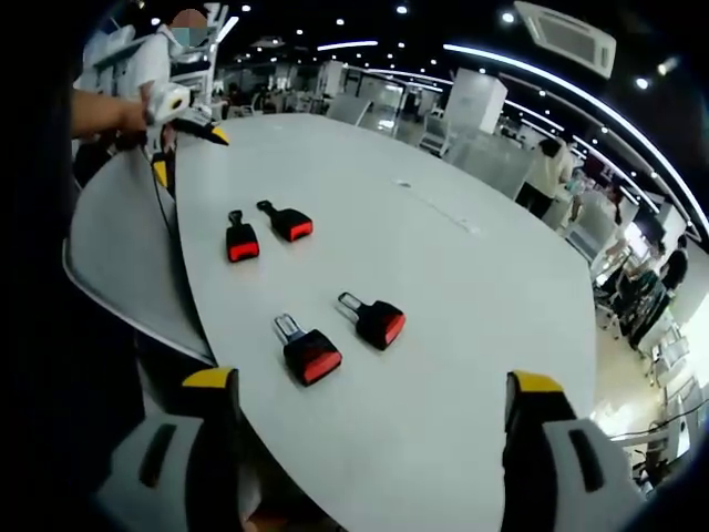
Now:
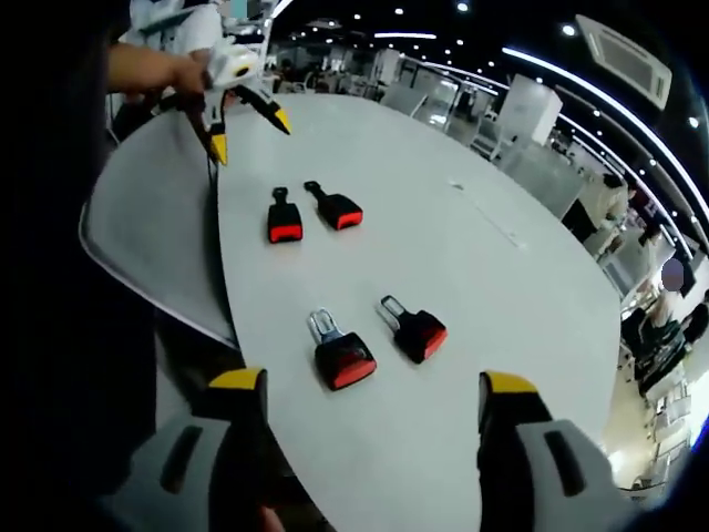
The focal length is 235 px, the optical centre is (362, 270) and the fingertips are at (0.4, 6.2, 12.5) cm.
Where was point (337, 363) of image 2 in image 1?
[305, 359]
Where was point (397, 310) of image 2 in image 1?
[354, 305]
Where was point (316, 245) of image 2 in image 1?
[273, 258]
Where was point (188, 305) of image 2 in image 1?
[164, 325]
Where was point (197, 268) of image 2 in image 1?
[168, 293]
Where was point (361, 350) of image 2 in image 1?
[325, 344]
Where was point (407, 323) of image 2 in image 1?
[365, 314]
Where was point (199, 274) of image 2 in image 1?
[171, 298]
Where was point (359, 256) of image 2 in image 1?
[314, 262]
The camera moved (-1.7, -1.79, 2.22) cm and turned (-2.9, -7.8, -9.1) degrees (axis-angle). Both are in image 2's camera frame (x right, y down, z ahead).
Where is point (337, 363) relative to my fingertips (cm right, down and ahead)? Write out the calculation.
In image 1: (305, 359)
Lens distortion: small
With the camera's turn undone = (305, 359) rotated by (2.9, 7.8, 9.1) degrees = (327, 336)
Shift in y = 336 - 363 = -27 px
Pixels from centre = 336 - 270 = 66 px
Depth = (focal length · move down - pixels from centre · move ahead) / shift = (235 · (-1.79) - 66 · 2.22) / (-27) = (-420.65 - 146.52) / (-27) = -567.17 / (-27) = 21.0 cm
Right of the camera ≈ -2.4 cm
Down from the camera ≈ 8.9 cm
Offset = (right, down, depth) - fingertips = (-2.4, 8.9, 21.0) - (0.4, 6.2, 12.5) = (-2.8, 2.7, 8.5) cm
Between the fingers? no
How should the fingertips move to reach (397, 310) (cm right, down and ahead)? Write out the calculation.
In image 1: (354, 305)
Lens distortion: small
With the camera's turn undone = (354, 305) rotated by (2.9, 7.8, 9.1) degrees = (381, 294)
Shift in x = 381 - 397 = -16 px
Pixels from centre = 381 - 362 = 19 px
Depth = (focal length · move right - pixels from centre · move ahead) / shift = (235 · (-1.7) - 19 · 2.22) / (-16) = (-399.5 - 42.18) / (-16) = -441.68 / (-16) = 27.6 cm
Right of the camera = (x - centre x) · depth / focal length = (397 - 362) · 27.6 / 235 = 4.1 cm
Down from the camera = (y - centre y) · depth / focal length = (310 - 270) · 27.6 / 235 = 4.7 cm
Offset = (right, down, depth) - fingertips = (4.1, 4.7, 27.6) - (0.4, 6.2, 12.5) = (3.7, -1.5, 15.1) cm
Between the fingers? no
